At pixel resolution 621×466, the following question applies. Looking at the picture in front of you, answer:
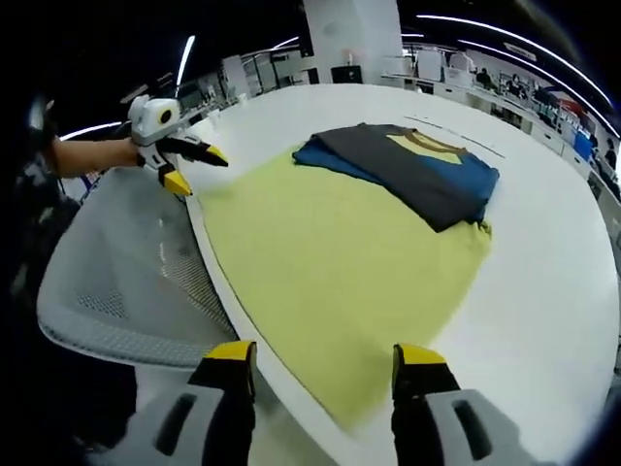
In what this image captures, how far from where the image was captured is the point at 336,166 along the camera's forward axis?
288 millimetres

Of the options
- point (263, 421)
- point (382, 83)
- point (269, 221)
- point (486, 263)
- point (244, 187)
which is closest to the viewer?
point (263, 421)

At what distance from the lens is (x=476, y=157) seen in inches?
10.71

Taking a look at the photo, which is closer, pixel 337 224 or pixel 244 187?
pixel 337 224

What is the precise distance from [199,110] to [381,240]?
17.152 feet

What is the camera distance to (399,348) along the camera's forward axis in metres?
0.10

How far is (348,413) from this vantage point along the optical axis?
106 millimetres

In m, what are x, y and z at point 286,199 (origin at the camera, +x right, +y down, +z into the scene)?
(-0.044, -0.065, 0.259)

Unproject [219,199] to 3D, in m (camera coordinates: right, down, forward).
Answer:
(-0.163, -0.080, 0.294)

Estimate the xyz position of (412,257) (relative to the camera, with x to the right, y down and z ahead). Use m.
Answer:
(0.085, 0.008, 0.177)

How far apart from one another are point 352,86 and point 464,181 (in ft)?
3.69

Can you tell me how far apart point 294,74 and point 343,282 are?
20.601 feet

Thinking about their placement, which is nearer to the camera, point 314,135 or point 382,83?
point 314,135

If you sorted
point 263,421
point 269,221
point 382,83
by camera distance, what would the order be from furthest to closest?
point 382,83, point 269,221, point 263,421

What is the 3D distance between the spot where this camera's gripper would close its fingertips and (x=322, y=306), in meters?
0.04

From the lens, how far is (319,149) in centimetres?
33.2

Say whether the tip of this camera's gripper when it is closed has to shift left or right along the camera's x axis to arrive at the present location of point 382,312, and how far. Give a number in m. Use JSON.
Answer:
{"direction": "right", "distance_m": 0.037}

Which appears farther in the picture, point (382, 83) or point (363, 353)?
point (382, 83)

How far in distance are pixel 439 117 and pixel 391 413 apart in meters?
0.69

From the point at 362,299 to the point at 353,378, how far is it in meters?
0.06

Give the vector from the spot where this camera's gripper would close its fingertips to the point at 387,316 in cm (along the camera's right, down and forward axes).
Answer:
(4.1, -0.4, 2.0)

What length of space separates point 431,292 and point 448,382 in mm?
104

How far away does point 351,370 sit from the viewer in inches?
4.97

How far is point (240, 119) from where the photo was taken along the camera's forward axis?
0.71m

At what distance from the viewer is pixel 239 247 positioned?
21.8 cm

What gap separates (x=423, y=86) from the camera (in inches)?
89.70

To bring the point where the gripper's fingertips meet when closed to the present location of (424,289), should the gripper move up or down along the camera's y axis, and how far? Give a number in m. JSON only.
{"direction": "up", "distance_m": 0.021}
